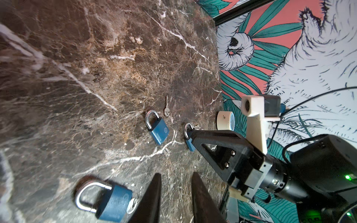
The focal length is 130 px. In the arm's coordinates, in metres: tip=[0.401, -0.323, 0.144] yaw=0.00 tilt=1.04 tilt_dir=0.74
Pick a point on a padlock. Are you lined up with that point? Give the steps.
Padlock: pixel (108, 201)
Spot straight below the gripper: (100, 157)
Gap right in the image ≈ 0.009 m
Gap up in the image ≈ -0.050 m
Image right, in the arm's axes = (cos(yaw), sin(yaw)) = (cos(0.00), sin(0.00)) = (1.000, 0.000)
Image up, in the arm's axes = (-sin(yaw), cos(yaw)) = (0.000, 1.000)
Move = gap right × image right + gap up × image up = 0.009 × (1.000, 0.000) + (-0.050) × (0.000, 1.000) = (0.009, -0.050) m
Goal = tip + move = (0.401, -0.323) + (0.009, -0.050) = (0.410, -0.373) m
Length of the move = √(0.009² + (-0.050)²) = 0.051 m
Lined up (within 0.02 m)? 0.051 ≥ 0.02, so no
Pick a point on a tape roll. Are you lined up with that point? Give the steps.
Tape roll: pixel (225, 120)
Spot straight below the gripper: (100, 157)
Gap right in the image ≈ 0.429 m
Gap up in the image ≈ 0.064 m
Image right, in the arm's axes = (cos(yaw), sin(yaw)) = (cos(0.00), sin(0.00)) = (1.000, 0.000)
Image up, in the arm's axes = (-sin(yaw), cos(yaw)) = (0.000, 1.000)
Move = gap right × image right + gap up × image up = 0.429 × (1.000, 0.000) + 0.064 × (0.000, 1.000) = (0.429, 0.064) m
Goal = tip + move = (0.401, -0.323) + (0.429, 0.064) = (0.830, -0.259) m
Length of the move = √(0.429² + 0.064²) = 0.434 m
Lined up (within 0.02 m)? 0.434 ≥ 0.02, so no
